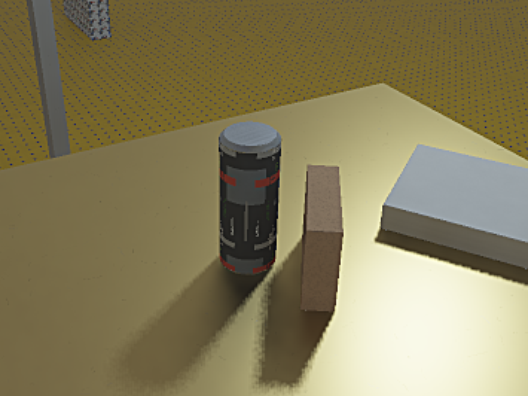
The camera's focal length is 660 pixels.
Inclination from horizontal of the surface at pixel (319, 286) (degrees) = 90
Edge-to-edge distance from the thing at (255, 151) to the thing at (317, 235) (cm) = 2.4
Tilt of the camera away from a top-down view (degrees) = 57
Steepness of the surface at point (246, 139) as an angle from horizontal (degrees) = 2
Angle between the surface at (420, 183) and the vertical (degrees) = 90
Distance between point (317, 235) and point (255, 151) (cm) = 8.5
